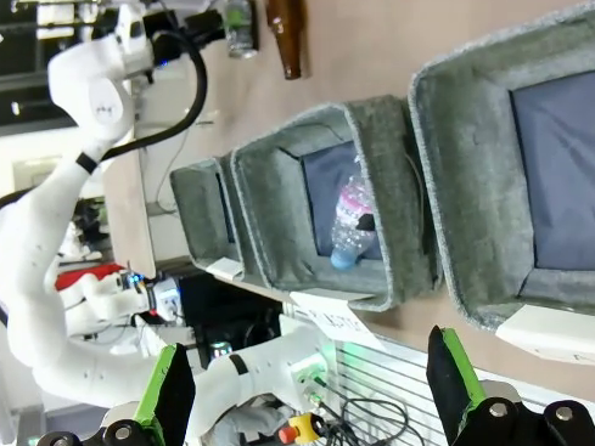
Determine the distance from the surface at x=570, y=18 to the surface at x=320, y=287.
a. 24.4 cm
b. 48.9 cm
b
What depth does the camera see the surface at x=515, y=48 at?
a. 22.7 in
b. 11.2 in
b
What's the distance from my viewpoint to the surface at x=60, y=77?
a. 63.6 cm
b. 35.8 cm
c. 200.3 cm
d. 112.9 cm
a
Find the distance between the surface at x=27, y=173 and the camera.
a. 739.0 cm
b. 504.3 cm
b
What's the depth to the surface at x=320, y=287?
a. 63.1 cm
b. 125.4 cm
a
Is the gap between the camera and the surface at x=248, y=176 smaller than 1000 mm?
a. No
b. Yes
b
